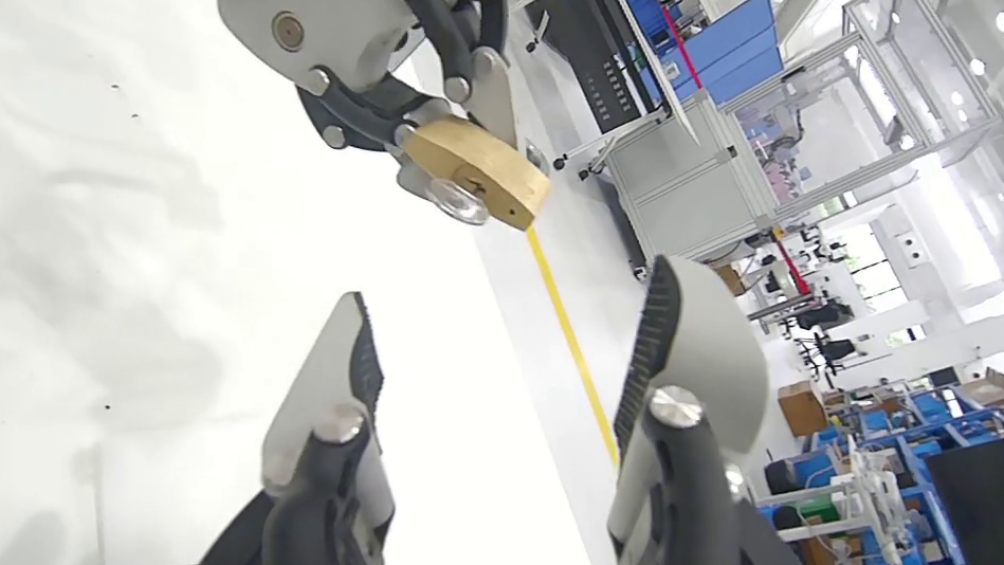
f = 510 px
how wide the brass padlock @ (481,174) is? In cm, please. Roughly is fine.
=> Roughly 2 centimeters
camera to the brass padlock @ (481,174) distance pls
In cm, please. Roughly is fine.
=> Roughly 17 centimeters
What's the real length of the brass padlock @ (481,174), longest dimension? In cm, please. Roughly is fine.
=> Roughly 5 centimeters
